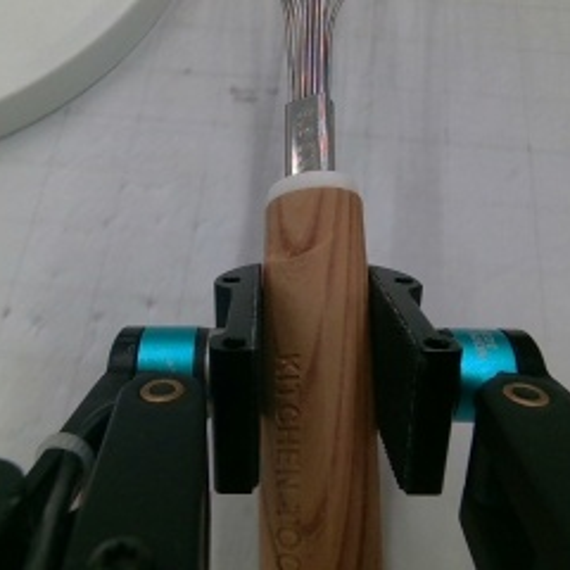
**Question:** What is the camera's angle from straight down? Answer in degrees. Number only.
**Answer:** 21

